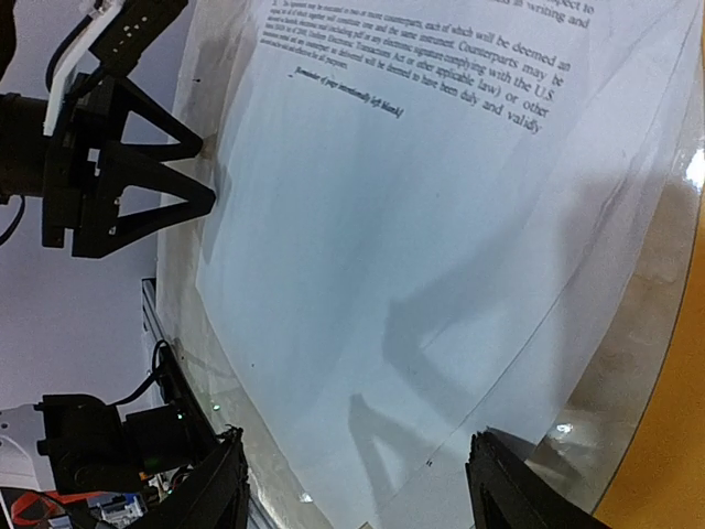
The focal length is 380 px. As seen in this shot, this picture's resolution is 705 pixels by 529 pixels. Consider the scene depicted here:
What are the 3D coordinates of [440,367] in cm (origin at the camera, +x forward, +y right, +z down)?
(11.0, 2.6, 3.2)

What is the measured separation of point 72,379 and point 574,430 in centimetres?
60.1

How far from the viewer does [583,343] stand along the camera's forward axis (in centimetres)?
7.9

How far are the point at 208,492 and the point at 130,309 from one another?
48.2 centimetres

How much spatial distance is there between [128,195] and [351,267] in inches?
14.44

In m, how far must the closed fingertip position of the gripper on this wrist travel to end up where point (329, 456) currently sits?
0.076

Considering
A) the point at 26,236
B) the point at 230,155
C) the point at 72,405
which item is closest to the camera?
the point at 230,155

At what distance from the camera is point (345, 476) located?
0.152 metres

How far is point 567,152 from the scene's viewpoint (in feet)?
0.253

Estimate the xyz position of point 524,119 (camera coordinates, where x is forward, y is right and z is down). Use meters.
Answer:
(0.084, 0.043, -0.036)

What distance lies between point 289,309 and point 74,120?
151 millimetres

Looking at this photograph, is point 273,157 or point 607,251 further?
point 273,157

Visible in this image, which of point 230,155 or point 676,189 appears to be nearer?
point 676,189

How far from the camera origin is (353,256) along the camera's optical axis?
0.135m

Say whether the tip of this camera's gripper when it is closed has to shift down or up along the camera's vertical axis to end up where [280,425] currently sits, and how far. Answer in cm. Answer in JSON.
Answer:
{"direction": "down", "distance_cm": 3.6}

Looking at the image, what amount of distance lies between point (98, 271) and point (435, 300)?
1.488ft

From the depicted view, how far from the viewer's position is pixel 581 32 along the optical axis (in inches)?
2.70

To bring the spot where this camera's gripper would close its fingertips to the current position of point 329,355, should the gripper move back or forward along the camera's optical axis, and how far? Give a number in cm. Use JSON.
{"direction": "forward", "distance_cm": 5.7}

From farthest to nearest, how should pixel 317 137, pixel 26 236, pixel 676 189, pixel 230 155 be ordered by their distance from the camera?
pixel 26 236, pixel 230 155, pixel 317 137, pixel 676 189

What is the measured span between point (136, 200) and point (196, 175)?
7.34 inches

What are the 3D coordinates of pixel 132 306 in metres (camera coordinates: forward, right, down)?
(0.460, -0.308, 0.061)

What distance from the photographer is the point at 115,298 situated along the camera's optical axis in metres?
0.434

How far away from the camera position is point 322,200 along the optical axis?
0.146 meters

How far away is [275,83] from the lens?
0.167m

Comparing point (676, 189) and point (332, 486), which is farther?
point (332, 486)

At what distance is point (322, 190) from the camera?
145 mm

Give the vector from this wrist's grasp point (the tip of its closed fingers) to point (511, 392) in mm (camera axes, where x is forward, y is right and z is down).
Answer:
(0, 42, -17)
